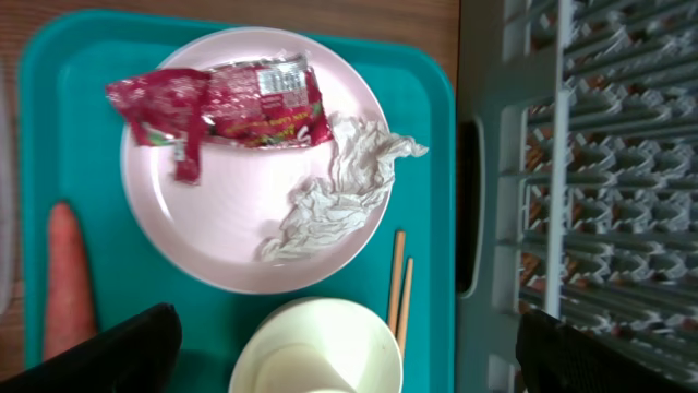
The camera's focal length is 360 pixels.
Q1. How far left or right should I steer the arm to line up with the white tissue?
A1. 1.1 centimetres to the left

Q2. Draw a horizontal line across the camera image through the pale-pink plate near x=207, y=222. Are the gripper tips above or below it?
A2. below

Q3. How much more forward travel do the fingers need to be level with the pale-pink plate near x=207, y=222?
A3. 14.4 centimetres

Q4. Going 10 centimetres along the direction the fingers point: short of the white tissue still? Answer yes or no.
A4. yes

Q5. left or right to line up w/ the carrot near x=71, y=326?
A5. left

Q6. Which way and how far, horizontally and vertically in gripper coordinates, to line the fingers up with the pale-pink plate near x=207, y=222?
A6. 9.9 centimetres to the left / 5.3 centimetres down

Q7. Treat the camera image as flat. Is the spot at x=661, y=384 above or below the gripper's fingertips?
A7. below

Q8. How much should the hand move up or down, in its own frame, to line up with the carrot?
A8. 9.4 centimetres down

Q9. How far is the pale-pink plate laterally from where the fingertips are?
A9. 9.9 centimetres to the left

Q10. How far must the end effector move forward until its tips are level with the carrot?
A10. 8.7 centimetres

